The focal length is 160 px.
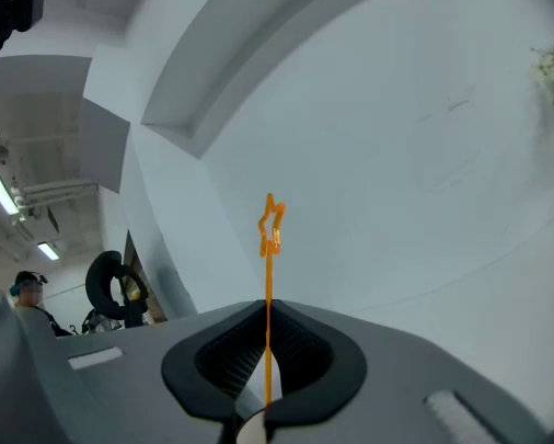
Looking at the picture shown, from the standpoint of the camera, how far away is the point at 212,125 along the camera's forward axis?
42.1 cm

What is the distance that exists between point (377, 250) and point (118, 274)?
652 millimetres

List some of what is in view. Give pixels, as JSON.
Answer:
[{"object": "thin stick", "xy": [268, 283]}]

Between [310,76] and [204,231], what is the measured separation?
16.92 inches

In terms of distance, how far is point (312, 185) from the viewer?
325mm

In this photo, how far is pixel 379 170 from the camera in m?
0.26

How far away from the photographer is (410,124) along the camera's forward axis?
21.2 centimetres

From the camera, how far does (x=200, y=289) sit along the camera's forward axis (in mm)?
329

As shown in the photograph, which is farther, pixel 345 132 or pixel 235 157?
pixel 235 157

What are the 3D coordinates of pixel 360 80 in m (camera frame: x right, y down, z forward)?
(0.155, -0.253, 0.228)

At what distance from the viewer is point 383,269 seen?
0.944 ft

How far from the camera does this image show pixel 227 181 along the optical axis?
17.25 inches

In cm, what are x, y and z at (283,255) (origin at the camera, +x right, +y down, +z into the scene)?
(1.5, 8.3, 39.8)

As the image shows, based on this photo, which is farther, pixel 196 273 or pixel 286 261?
pixel 286 261

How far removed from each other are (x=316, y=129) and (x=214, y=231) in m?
0.35

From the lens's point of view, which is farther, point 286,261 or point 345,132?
point 286,261

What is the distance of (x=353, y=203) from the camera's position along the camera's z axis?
0.29m

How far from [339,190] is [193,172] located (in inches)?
16.09
